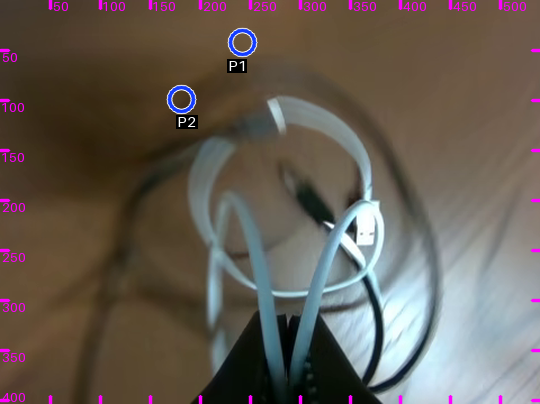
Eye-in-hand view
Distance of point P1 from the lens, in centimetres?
21.8
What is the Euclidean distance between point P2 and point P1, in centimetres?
5.0
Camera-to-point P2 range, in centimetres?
22.0
